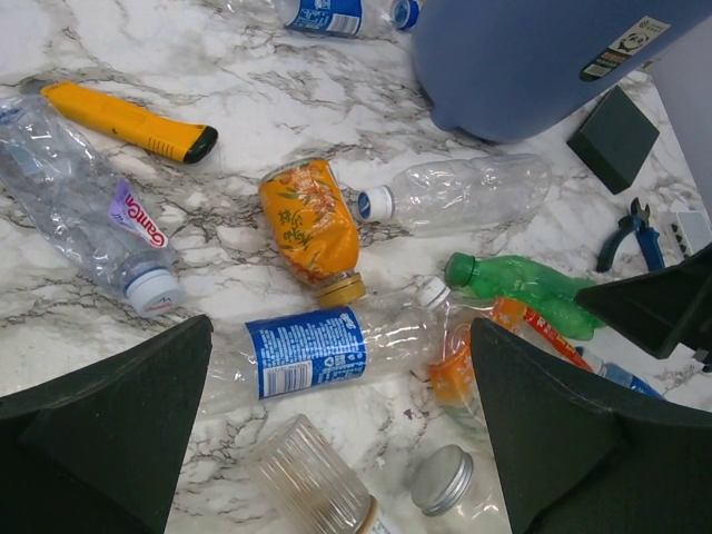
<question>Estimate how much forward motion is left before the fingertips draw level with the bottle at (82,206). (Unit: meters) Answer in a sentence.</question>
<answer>The axial distance from the jaws to the bottle at (82,206) is 0.14 m.</answer>
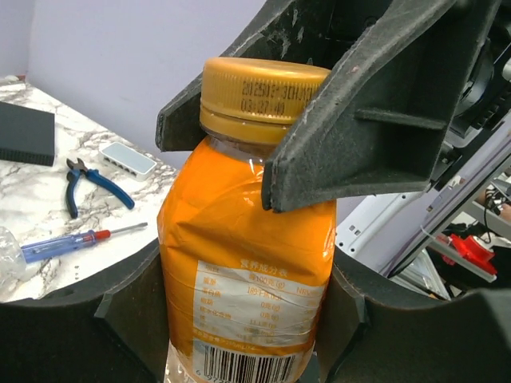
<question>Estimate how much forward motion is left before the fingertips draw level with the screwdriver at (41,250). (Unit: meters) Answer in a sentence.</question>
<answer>The axial distance from the jaws to the screwdriver at (41,250) is 0.13 m.</answer>
